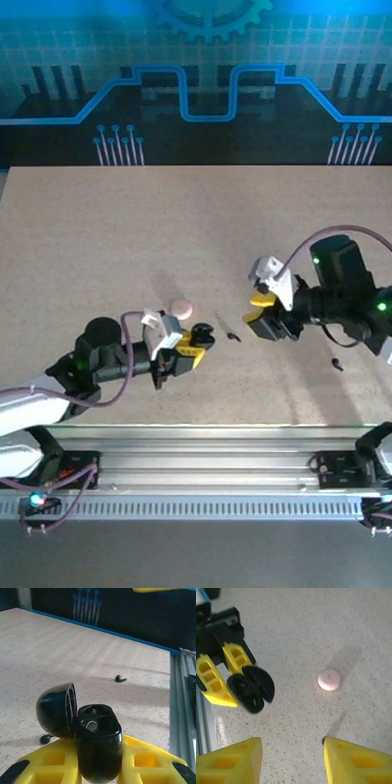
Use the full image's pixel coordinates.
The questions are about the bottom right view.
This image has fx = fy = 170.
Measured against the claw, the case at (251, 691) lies left.
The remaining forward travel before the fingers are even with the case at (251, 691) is 0.084 m.
